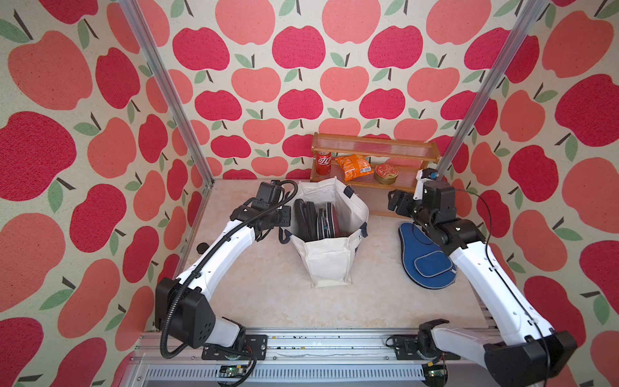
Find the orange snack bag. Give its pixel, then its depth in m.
(355, 166), 1.013 m
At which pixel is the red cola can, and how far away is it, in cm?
(323, 158), 96.4 cm
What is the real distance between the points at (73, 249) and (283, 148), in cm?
80.5
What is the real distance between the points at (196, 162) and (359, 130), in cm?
78.7
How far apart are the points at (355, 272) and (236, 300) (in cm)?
45.6
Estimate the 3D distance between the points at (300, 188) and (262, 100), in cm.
39.5
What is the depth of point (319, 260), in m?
0.78
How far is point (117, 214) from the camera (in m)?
0.68
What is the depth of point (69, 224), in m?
0.54
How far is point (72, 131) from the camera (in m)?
0.54
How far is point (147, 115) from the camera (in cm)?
80.6
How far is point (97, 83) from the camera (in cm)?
60.1
